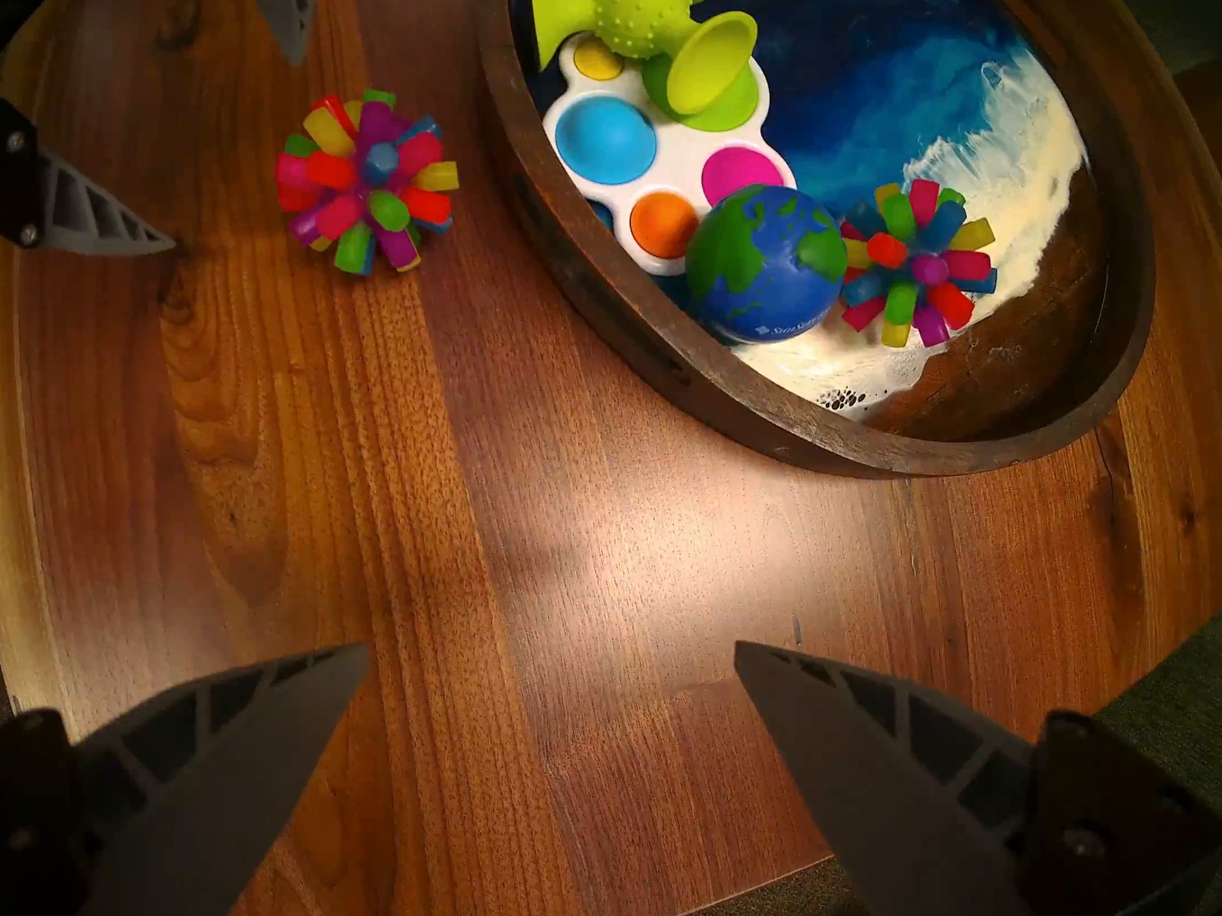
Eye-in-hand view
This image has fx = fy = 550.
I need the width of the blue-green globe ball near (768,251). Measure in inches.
2.4 inches
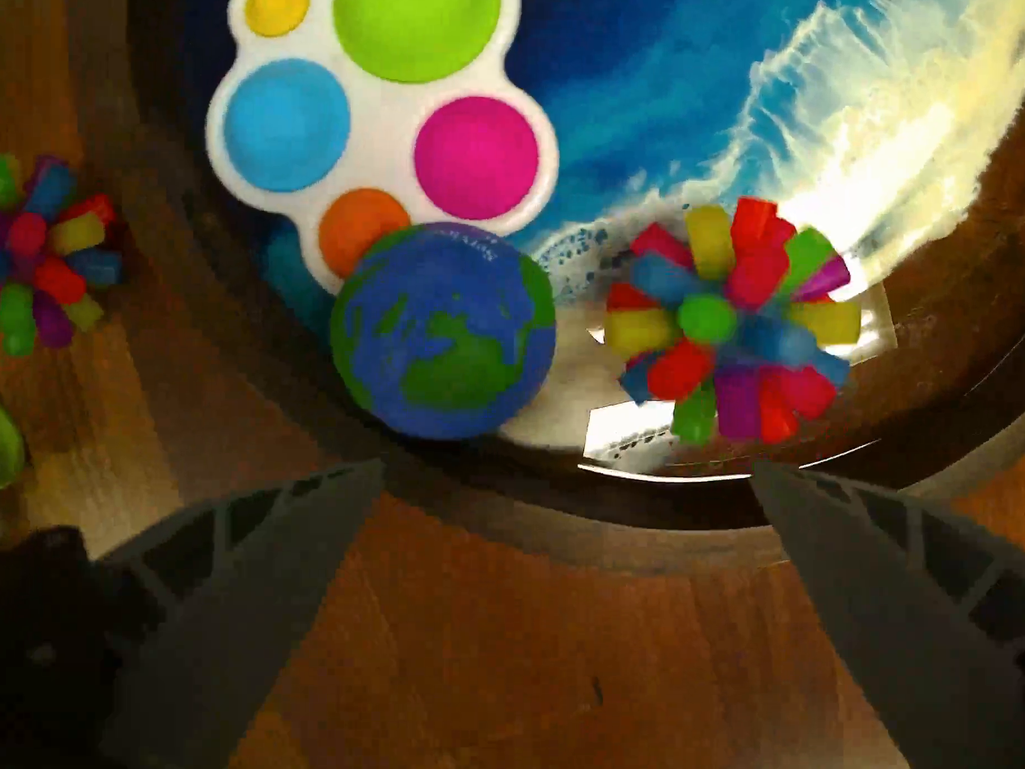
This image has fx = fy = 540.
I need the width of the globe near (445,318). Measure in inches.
2.2 inches
